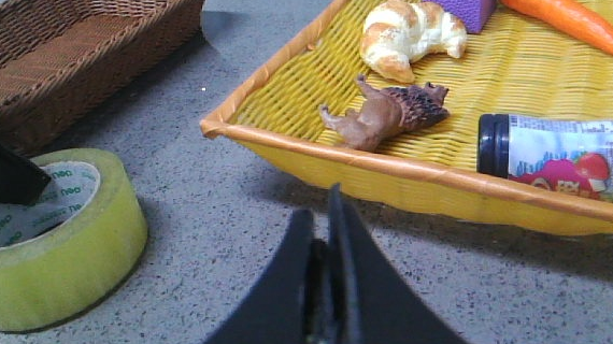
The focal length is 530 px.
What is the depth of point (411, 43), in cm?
47.2
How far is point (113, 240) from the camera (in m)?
0.32
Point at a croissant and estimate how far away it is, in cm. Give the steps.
Location: (405, 34)
Edges: (362, 37), (466, 47)
Span in the image = sqrt((466 - 362)^2 + (47 - 37)^2) = 104 px
Real span: about 9.5 cm
Depth = focal length * real span / span in the image = 530 * 9.5 / 104 = 48.4 cm
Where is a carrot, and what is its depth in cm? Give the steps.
Location: (561, 13)
Edges: (559, 31), (575, 0)
Span in the image = sqrt((575 - 559)^2 + (31 - 0)^2) = 35 px
Real span: about 3.1 cm
Depth = focal length * real span / span in the image = 530 * 3.1 / 35 = 46.9 cm
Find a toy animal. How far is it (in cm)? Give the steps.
Location: (384, 116)
Edges: (330, 129), (433, 84)
Span in the image = sqrt((433 - 330)^2 + (129 - 84)^2) = 112 px
Real span: about 8.7 cm
Depth = focal length * real span / span in the image = 530 * 8.7 / 112 = 41.2 cm
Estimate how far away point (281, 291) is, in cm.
8.0
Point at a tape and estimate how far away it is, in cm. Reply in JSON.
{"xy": [62, 256], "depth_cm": 29.9}
